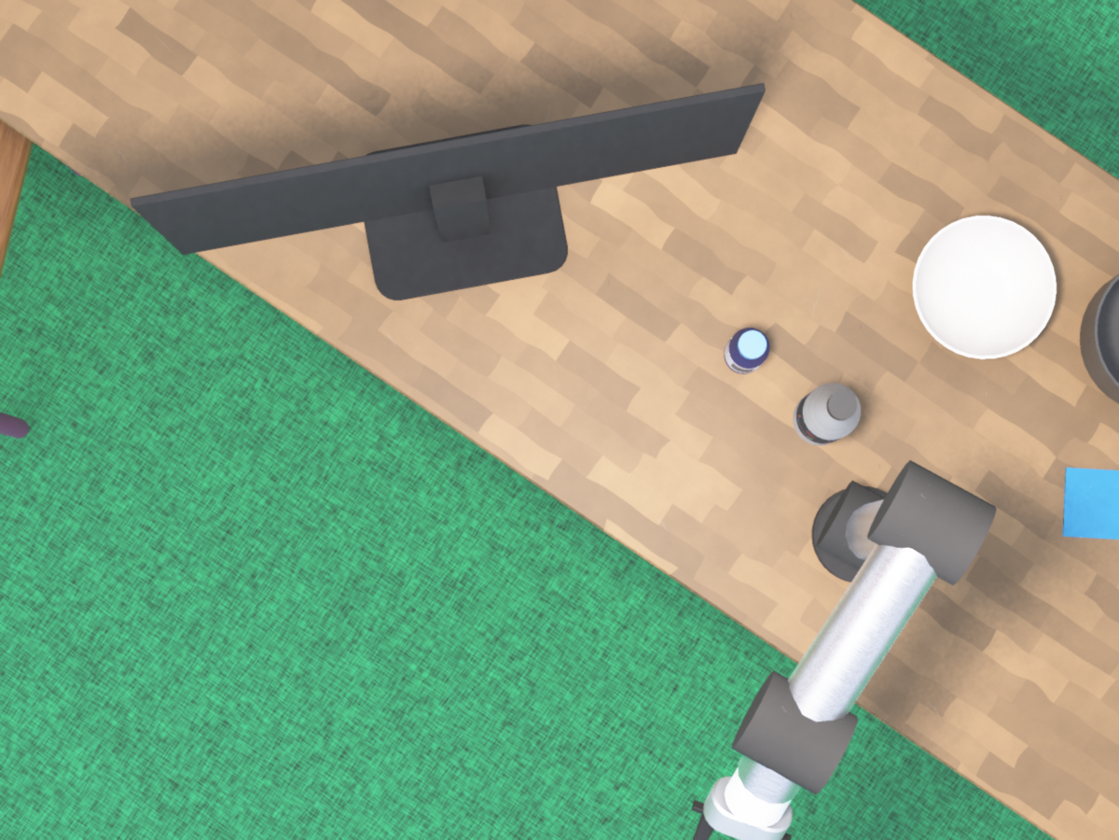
Q: distance between point 941,490 and the bottle @ 826,414?
=> It's about 41cm.
Would the bottle @ 826,414 be more than 100cm from the camera in this shot? Write 1 for yes and 0 for no.
=> 1
Give me the depth of point 88,591.
=> 382cm or so.
Depth reading at point 1088,516?
=> Its depth is about 305cm.
How much extra depth does point 166,251 have over the bowl @ 984,287?
=> 78cm farther.
The monitor @ 457,192 or point 342,367: which one is nearer the camera?
=> I'd say the monitor @ 457,192.
